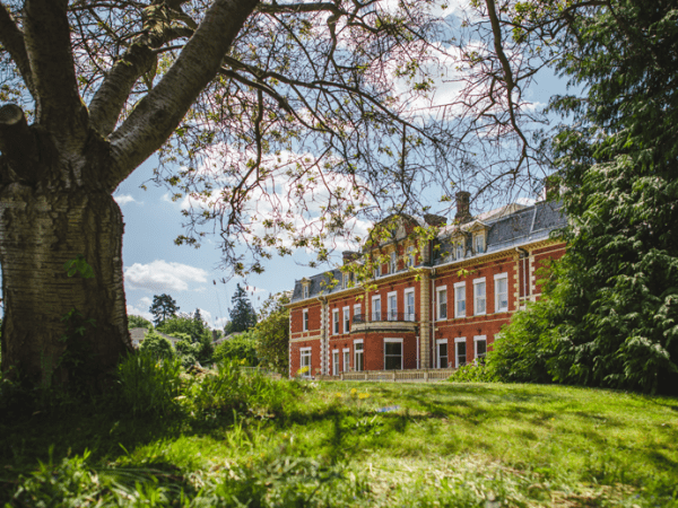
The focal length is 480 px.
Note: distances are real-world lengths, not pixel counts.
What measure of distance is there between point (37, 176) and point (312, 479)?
387 centimetres

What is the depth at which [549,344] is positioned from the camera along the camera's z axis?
471 inches

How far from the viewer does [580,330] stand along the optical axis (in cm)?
1125

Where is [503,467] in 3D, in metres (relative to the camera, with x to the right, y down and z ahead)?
(1.21, 1.57, 3.54)

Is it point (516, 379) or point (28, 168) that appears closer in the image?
point (28, 168)

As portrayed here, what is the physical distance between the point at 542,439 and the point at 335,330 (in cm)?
3585

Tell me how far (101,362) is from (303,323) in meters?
39.9

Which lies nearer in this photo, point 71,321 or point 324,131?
point 71,321

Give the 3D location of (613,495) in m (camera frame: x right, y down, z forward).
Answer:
(1.78, 1.57, 3.14)

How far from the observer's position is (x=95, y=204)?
480 centimetres

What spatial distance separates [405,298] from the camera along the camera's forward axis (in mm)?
33062

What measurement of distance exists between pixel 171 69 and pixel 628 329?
993 cm

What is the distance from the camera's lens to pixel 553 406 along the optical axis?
620 centimetres

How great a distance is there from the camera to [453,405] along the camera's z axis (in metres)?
5.58

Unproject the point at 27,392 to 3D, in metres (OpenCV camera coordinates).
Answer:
(-2.69, 1.20, 4.18)

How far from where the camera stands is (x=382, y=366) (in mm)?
31062

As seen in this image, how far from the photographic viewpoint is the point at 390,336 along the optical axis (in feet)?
103

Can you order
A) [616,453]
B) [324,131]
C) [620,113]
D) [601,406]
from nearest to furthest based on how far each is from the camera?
[616,453]
[601,406]
[324,131]
[620,113]

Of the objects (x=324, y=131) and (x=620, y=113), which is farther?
(x=620, y=113)

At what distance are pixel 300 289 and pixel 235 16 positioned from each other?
41.2 meters

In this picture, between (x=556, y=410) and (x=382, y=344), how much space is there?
2588 cm

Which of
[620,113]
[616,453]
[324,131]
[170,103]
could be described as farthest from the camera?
[620,113]

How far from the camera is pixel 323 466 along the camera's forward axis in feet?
10.3
